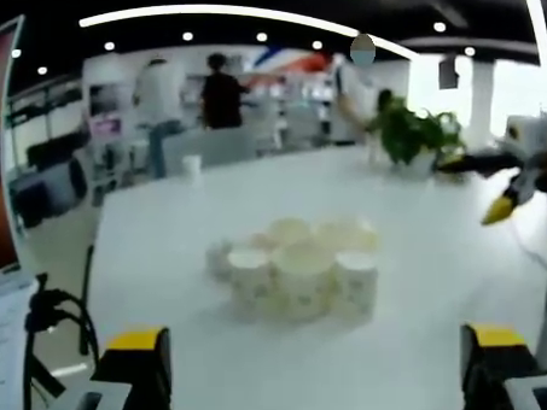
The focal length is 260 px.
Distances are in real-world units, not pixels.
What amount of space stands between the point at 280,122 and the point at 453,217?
2809 mm

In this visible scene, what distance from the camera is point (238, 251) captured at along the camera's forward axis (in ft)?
1.049

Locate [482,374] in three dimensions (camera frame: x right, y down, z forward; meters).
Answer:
(0.069, 0.057, 0.051)

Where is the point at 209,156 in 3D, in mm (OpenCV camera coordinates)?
(-295, -224, 1143)

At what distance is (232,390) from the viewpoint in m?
0.214

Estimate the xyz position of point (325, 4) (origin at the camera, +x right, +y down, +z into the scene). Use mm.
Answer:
(713, -3344, 3233)

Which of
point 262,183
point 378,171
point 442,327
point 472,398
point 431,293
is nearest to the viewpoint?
point 472,398

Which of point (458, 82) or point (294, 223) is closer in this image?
point (294, 223)

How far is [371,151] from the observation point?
1007 mm

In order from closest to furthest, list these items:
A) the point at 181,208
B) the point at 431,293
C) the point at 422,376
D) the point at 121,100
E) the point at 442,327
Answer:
the point at 422,376, the point at 442,327, the point at 431,293, the point at 181,208, the point at 121,100

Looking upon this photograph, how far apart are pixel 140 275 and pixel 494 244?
731 mm

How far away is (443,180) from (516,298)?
0.712 metres

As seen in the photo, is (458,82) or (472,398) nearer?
(472,398)

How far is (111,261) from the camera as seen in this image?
1.494 ft

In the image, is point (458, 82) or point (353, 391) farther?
point (458, 82)

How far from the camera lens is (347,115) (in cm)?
159.0

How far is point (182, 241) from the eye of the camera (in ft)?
1.706

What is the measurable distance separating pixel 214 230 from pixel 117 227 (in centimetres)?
29.9

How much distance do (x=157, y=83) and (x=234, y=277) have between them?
2.311m

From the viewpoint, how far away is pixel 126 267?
43.3 cm

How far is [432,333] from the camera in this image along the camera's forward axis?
0.248m

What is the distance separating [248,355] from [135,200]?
72.2 centimetres

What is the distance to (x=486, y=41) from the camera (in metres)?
2.564
